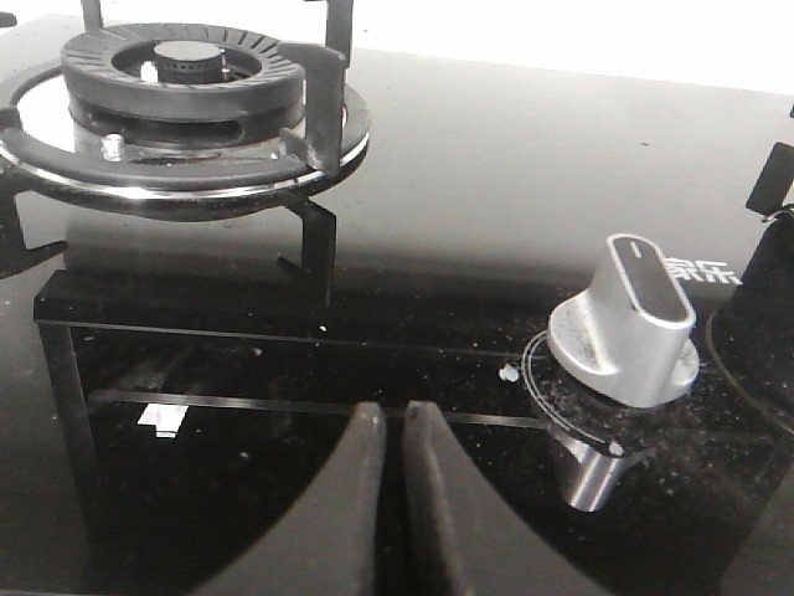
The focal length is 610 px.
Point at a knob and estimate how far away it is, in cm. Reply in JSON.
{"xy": [627, 324], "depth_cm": 16.3}
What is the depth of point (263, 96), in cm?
28.6
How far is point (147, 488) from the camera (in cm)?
14.7
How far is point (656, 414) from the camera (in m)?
0.182
